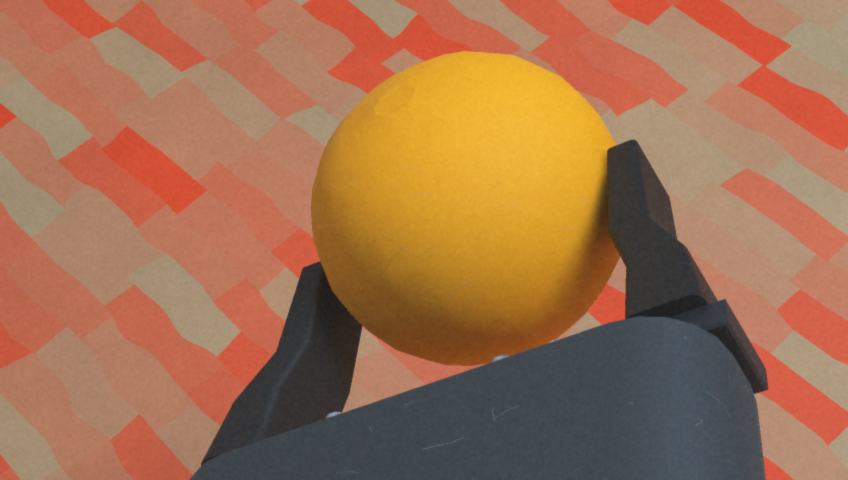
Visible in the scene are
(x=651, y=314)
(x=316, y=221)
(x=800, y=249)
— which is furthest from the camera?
(x=800, y=249)

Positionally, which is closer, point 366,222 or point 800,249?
point 366,222

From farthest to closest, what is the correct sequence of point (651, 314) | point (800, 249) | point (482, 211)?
point (800, 249), point (482, 211), point (651, 314)

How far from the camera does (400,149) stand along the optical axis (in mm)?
279

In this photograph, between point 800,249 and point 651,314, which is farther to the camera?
point 800,249

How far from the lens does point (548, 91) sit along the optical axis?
0.29 meters

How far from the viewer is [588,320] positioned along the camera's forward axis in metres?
0.53

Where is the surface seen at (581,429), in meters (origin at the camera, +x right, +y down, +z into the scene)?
(0.024, 0.029, 0.218)

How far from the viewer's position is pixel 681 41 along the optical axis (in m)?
0.61

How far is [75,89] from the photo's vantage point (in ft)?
2.05

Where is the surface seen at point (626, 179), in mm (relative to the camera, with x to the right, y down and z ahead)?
(39, -12, 277)

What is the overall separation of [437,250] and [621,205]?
1.41 inches

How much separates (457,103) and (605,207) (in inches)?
1.42

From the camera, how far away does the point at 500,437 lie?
0.23m

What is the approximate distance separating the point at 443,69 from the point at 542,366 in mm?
81

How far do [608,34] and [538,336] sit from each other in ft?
1.15

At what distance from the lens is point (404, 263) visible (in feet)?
0.91

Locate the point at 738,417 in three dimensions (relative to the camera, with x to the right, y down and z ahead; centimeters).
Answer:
(4.9, 2.8, 22.4)

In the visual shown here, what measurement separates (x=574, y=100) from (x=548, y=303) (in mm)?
42

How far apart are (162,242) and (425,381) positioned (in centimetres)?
12.6

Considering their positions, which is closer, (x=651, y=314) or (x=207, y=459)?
(x=651, y=314)

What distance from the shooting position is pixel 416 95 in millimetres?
286

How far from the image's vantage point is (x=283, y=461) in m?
0.25
